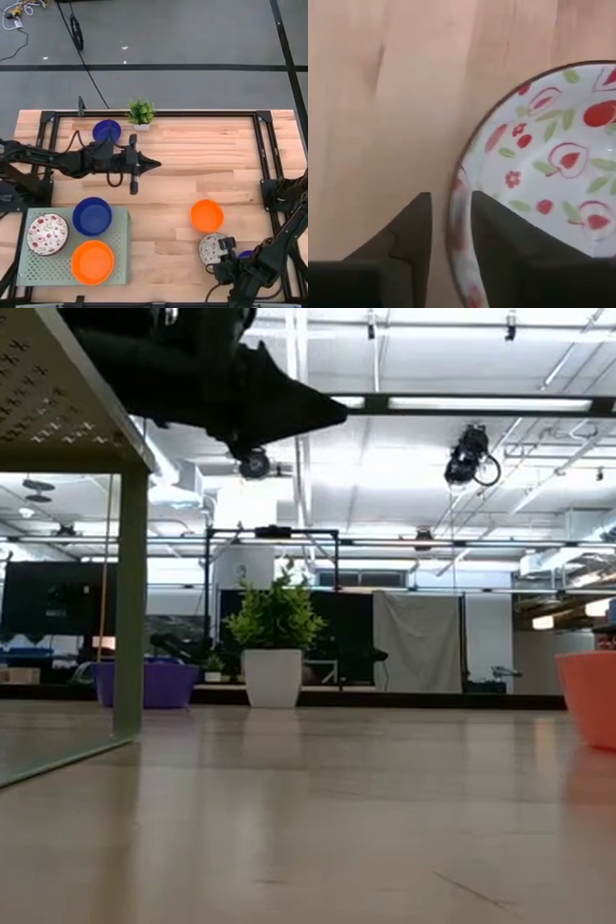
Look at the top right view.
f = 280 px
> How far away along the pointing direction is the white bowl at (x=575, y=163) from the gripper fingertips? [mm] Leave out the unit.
33
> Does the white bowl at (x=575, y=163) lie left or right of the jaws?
right
